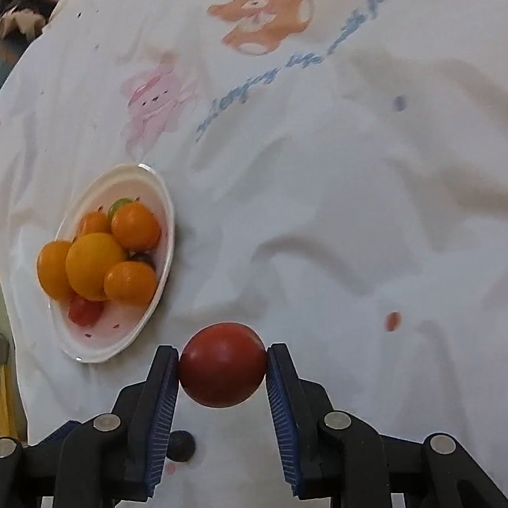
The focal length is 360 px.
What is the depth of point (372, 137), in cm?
20.1
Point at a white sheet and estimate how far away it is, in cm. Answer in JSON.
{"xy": [480, 169], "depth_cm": 14.7}
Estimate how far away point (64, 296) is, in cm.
33.2
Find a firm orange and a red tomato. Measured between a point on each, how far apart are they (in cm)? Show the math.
Firm orange: pixel (135, 227), depth ~ 29.3 cm
Red tomato: pixel (222, 364), depth ~ 11.6 cm
Offset in the image plane ~ 9.8 cm
Depth offset = 29.3 - 11.6 = 17.7 cm
Distance = sqrt(offset in the image plane**2 + depth offset**2) = sqrt(9.8**2 + 17.7**2) = 20.2 cm
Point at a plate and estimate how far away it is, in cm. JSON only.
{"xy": [97, 343], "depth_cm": 31.5}
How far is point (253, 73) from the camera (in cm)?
26.7
